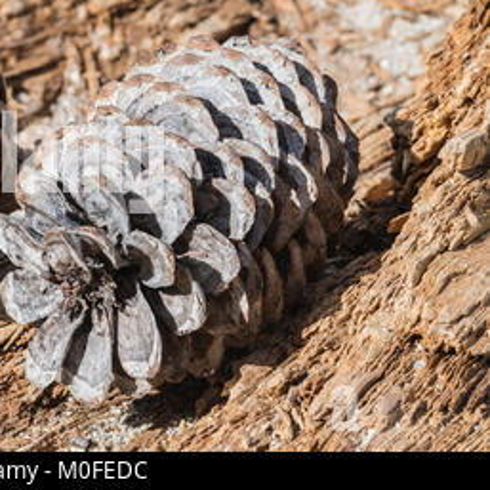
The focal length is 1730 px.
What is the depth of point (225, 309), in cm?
44.9
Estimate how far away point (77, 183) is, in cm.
45.1
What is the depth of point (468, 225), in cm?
45.6
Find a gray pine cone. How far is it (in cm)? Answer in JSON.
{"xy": [174, 216], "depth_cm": 44.2}
